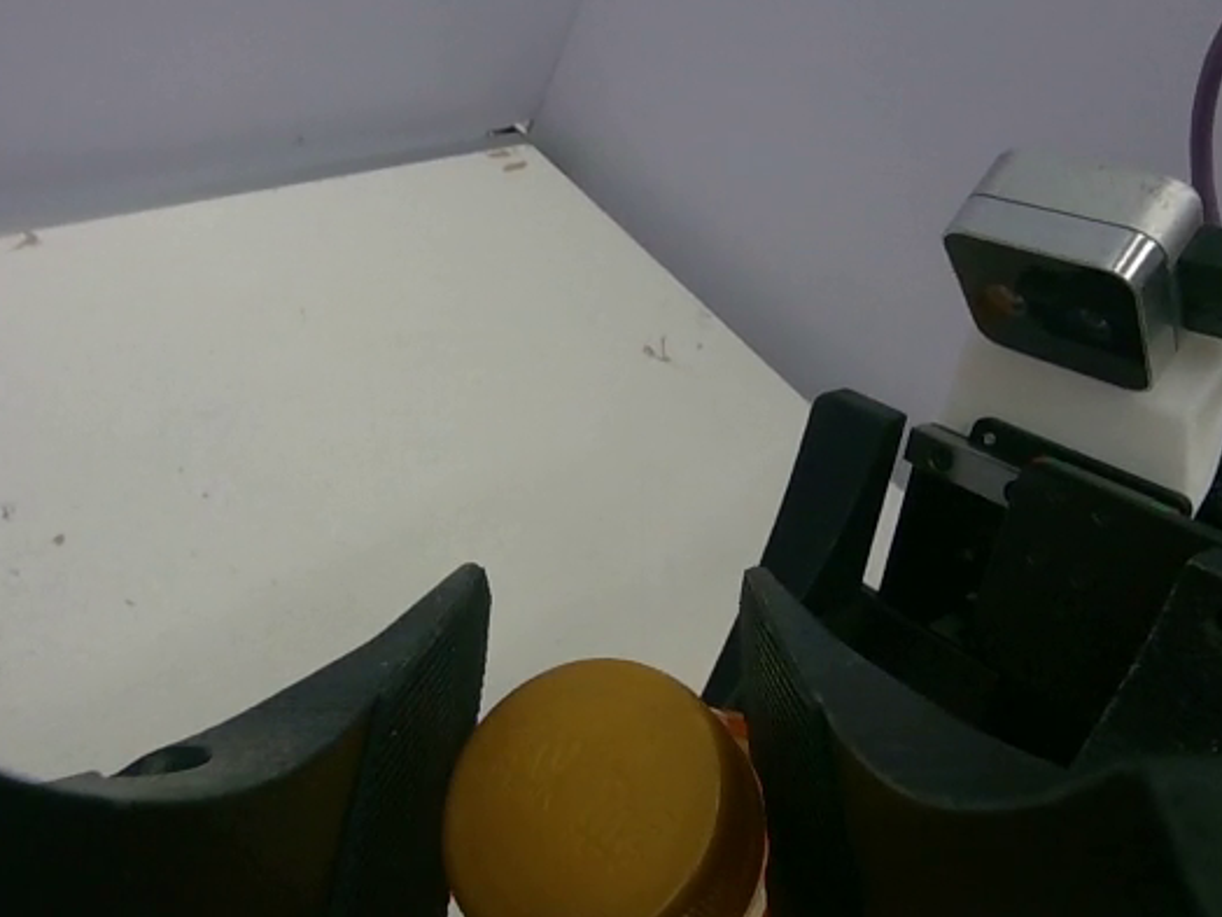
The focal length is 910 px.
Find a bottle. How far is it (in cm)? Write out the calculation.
Pixel: (602, 810)
Edges: (447, 865), (763, 840)
Apparent span = √((763 − 447)² + (865 − 840)²) = 317 px
True span ≈ 3.8 cm
Depth = focal length × true span ÷ apparent span = 910 × 3.8 ÷ 317 = 10.9 cm
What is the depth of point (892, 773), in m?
0.069
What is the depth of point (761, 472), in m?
0.695
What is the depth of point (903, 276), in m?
0.737
